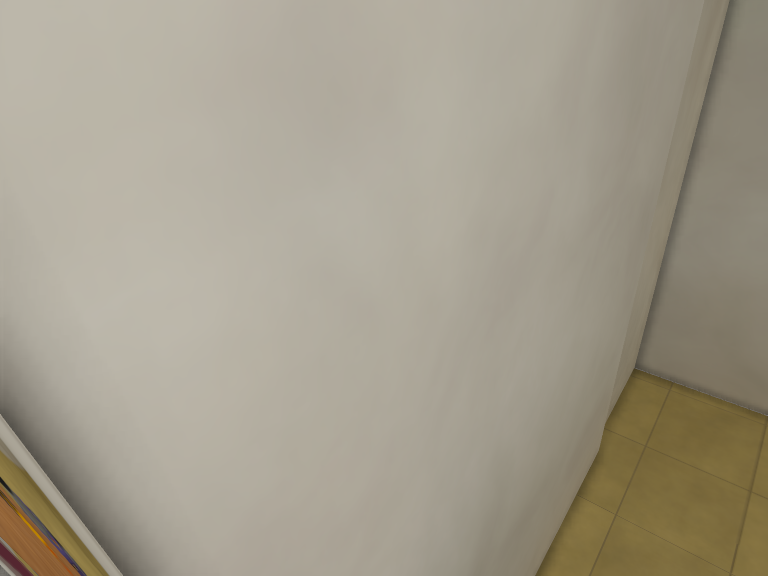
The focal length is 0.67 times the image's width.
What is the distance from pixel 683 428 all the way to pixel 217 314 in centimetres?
194.6

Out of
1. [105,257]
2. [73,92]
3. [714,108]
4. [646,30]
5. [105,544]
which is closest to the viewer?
[73,92]

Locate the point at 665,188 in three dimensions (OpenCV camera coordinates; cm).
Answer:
(74.4, -26.3, 138.2)

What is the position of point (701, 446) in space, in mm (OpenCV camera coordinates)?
(1052, 525, 1733)

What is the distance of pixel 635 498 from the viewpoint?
63.20 inches

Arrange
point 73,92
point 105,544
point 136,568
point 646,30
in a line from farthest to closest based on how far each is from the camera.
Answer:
point 646,30, point 136,568, point 105,544, point 73,92

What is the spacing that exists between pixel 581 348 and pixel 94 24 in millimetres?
1003

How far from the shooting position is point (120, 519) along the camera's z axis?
0.859 feet

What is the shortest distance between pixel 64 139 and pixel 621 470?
1.852 meters

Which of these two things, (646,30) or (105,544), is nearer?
(105,544)

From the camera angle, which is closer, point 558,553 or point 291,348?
point 291,348

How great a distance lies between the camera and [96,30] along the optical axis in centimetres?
18.9

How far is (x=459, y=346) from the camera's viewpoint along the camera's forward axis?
54.1 cm

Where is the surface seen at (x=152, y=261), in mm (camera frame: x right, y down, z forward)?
(-103, -12, 234)

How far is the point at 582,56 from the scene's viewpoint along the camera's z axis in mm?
574

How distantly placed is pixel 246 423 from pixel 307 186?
14.6 cm

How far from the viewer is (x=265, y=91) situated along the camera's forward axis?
25.5 centimetres

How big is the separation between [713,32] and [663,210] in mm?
448

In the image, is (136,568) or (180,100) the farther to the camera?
(136,568)

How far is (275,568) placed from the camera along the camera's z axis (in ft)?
1.274

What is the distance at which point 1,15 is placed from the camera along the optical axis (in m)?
0.166

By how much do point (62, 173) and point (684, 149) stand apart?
5.253 ft

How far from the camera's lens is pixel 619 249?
1.042 metres
